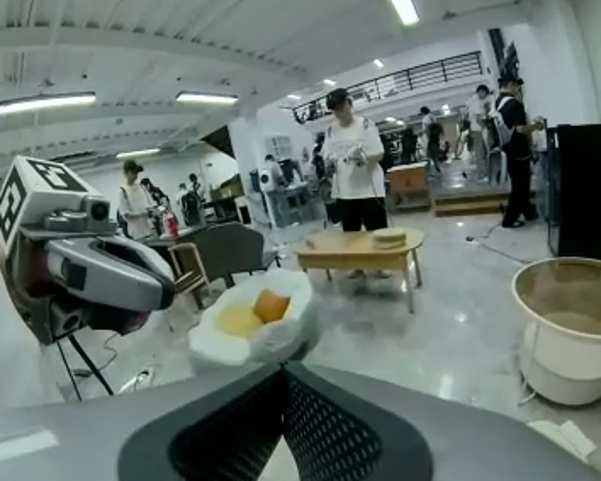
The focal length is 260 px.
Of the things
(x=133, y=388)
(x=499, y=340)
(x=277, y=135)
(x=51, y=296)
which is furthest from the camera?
(x=277, y=135)

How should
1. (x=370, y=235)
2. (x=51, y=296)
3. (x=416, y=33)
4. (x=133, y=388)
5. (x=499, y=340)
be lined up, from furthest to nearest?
(x=416, y=33)
(x=370, y=235)
(x=133, y=388)
(x=499, y=340)
(x=51, y=296)

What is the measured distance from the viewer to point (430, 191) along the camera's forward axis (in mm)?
4037

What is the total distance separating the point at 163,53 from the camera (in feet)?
7.222

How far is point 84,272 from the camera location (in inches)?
5.67

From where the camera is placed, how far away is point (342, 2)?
7.493ft

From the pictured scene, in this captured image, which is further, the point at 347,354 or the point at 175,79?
the point at 175,79

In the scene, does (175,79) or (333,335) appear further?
(175,79)

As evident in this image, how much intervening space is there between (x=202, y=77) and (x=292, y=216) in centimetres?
309.9

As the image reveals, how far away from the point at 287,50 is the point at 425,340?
4.068 metres

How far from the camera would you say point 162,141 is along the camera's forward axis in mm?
5171

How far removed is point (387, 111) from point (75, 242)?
596.5 centimetres

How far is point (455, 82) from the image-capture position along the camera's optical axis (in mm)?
4654

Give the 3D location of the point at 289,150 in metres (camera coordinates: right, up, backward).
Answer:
(-0.236, 2.006, -5.496)

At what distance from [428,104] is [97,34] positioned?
5.759 meters

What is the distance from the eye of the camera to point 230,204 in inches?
226.84

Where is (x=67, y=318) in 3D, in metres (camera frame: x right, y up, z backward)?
(-0.202, -0.069, -0.168)

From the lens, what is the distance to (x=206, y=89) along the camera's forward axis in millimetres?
3999

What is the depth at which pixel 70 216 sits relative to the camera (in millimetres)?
170

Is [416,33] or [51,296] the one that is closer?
[51,296]

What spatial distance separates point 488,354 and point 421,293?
0.758 metres

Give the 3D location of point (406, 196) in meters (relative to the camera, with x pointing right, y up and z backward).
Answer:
(1.853, 0.764, -4.267)

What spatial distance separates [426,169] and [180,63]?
399.4 centimetres
